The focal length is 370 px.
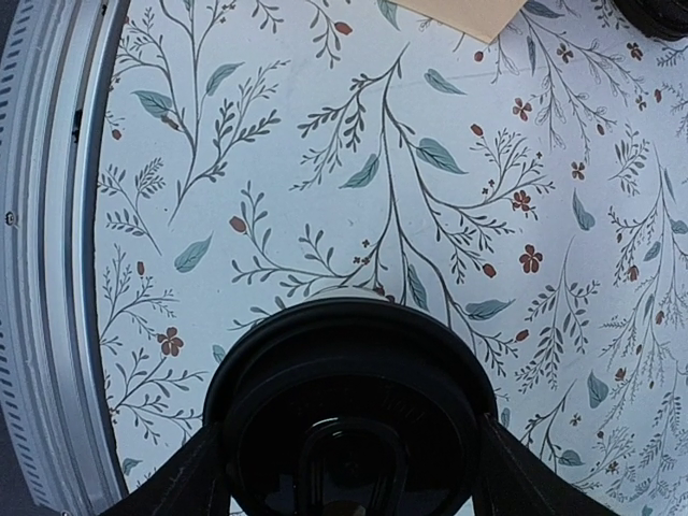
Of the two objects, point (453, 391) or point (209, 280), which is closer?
point (453, 391)

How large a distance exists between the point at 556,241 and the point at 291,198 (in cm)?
16.3

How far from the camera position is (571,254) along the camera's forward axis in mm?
204

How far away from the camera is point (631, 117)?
0.645 feet

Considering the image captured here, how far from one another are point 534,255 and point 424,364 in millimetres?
157

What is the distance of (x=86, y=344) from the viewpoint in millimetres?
205

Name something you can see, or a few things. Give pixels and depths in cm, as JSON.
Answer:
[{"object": "metal rail", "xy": [43, 269], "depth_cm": 20.0}, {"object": "black lid", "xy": [349, 377], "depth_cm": 8.1}]

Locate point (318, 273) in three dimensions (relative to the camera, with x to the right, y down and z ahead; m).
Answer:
(-0.015, 0.010, 0.203)

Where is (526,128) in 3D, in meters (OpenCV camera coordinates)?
(0.111, -0.078, 0.197)

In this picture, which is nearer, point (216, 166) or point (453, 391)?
point (453, 391)

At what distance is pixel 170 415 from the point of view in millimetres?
210

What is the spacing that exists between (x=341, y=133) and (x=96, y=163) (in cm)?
16.1

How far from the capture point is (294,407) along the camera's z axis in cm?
8.2

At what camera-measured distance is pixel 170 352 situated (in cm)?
20.6

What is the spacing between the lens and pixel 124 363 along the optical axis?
0.677 feet

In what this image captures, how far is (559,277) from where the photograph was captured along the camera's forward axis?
206 millimetres

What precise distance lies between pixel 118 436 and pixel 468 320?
0.847 feet
